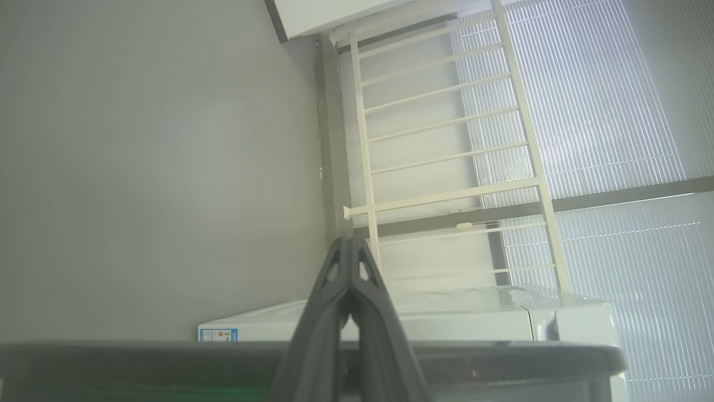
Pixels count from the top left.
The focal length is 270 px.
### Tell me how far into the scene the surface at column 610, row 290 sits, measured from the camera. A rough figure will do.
4 feet

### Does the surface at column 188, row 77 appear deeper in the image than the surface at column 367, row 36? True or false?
false

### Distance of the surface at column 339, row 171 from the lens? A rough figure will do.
5 feet

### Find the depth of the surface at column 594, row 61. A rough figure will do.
4 feet

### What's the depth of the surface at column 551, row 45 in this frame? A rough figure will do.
5 feet

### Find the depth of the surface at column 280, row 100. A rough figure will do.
4 feet

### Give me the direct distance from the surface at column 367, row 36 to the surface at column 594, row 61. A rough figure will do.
4 feet

